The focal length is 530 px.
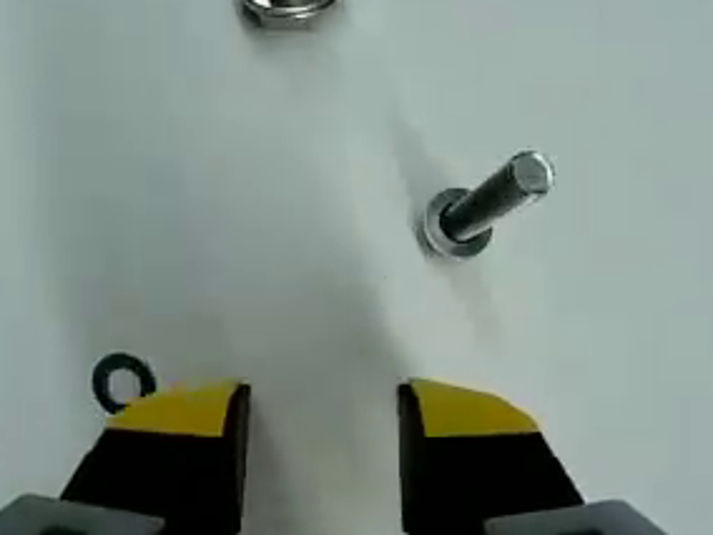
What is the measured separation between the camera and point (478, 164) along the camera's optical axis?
15.7 cm

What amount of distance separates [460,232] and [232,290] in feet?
0.211

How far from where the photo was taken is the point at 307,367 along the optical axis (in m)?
0.146

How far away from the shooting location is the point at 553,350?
154 millimetres

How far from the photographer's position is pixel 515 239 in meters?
0.155

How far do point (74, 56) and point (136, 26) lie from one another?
24 mm

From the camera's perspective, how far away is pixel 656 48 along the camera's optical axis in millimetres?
168

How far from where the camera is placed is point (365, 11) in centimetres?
15.8

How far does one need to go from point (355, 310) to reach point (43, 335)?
0.093 meters

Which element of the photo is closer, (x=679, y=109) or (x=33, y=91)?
(x=33, y=91)

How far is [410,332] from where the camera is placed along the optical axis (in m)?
0.150

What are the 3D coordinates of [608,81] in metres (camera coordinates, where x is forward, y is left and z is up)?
(0.164, -0.091, 0.061)

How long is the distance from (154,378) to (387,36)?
0.127m

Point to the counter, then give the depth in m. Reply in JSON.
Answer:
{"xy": [669, 6], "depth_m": 0.172}

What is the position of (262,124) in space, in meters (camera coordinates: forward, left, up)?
(0.151, 0.028, 0.042)

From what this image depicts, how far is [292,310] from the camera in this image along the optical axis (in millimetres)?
147
